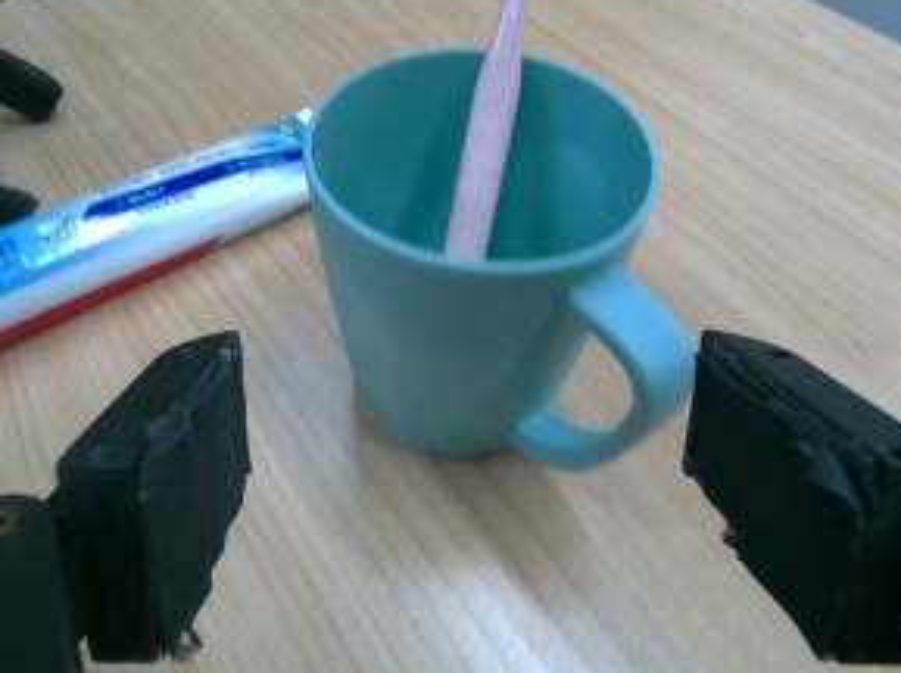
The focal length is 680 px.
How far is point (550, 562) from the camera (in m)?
0.20
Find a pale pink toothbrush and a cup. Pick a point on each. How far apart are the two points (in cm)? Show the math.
Pale pink toothbrush: at (500, 70), depth ≈ 18.5 cm
Cup: at (462, 328), depth ≈ 16.1 cm
Gap across the image ≈ 7.2 cm
Depth gap = 18.5 − 16.1 = 2.4 cm
Straight-line distance = √(gap across the image² + depth gap²) = √(7.2² + 2.4²) = 7.6 cm
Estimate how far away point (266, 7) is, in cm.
40.5
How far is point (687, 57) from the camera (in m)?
0.38
